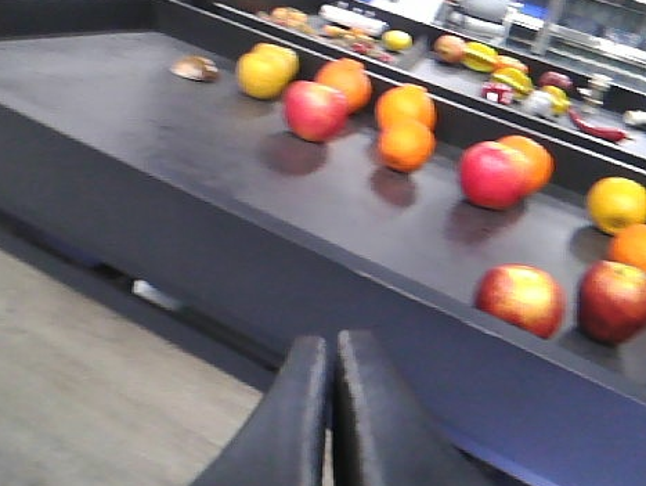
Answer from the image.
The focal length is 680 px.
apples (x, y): (522, 297)
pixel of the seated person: not in frame
